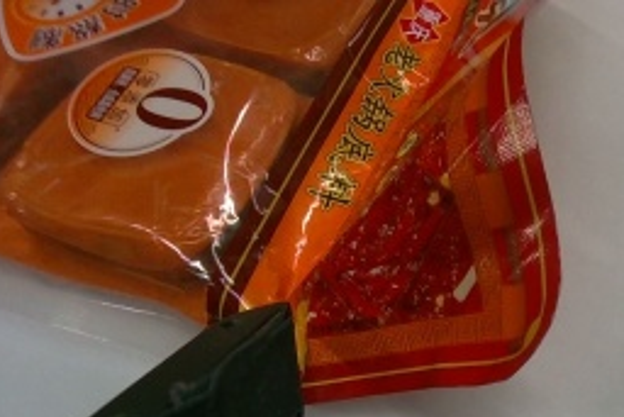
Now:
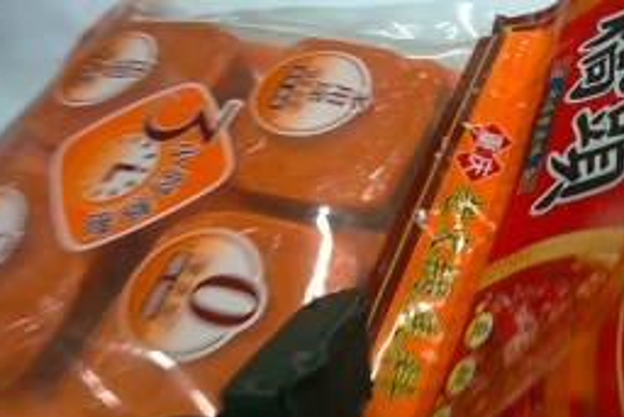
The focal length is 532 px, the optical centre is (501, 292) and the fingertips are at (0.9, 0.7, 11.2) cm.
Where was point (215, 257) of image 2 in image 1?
[166, 73]
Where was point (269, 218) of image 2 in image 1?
[216, 57]
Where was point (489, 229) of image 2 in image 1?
[423, 82]
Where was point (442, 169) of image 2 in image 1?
[384, 29]
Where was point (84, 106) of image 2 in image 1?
out of view
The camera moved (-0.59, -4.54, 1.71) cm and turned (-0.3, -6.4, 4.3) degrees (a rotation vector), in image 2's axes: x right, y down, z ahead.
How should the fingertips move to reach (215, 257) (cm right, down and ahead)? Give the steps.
Same point in image 1: (166, 73)
Lens distortion: small
Without the rotation = (166, 73) rotated by (0.3, 6.4, -4.3) degrees = (229, 105)
Shift in y = 105 − 257 = -152 px
Pixels from centre = 105 − 292 = -187 px
Depth = (focal length × move down − pixels from centre × move ahead) / shift = (532 × (-4.54) − (-187) × 1.71) / (-152) = (-2415.28 − (-319.77)) / (-152) = -2095.51 / (-152) = 13.8 cm
Right of the camera = (x − centre x) × depth / focal length = (215 − 501) × 13.8 / 532 = -7.4 cm
Down from the camera = (y − centre y) × depth / focal length = (257 − 292) × 13.8 / 532 = -0.9 cm
From the fingertips = (right, down, depth) − fingertips = (-7.4, -0.9, 13.8) − (0.9, 0.7, 11.2) = (-8.3, -1.6, 2.6) cm
Between the fingers? no
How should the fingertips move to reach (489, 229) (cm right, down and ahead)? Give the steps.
Same point in image 1: (423, 82)
Lens distortion: small
Without the rotation = (423, 82) rotated by (0.3, 6.4, -4.3) degrees = (467, 85)
Shift in y = 85 − 229 = -144 px
Pixels from centre = 85 − 292 = -207 px
Depth = (focal length × move down − pixels from centre × move ahead) / shift = (532 × (-4.54) − (-207) × 1.71) / (-144) = (-2415.28 − (-353.97)) / (-144) = -2061.31 / (-144) = 14.3 cm
Right of the camera = (x − centre x) × depth / focal length = (489 − 501) × 14.3 / 532 = -0.3 cm
Down from the camera = (y − centre y) × depth / focal length = (229 − 292) × 14.3 / 532 = -1.7 cm
From the fingertips = (right, down, depth) − fingertips = (-0.3, -1.7, 14.3) − (0.9, 0.7, 11.2) = (-1.2, -2.4, 3.1) cm
Between the fingers? no
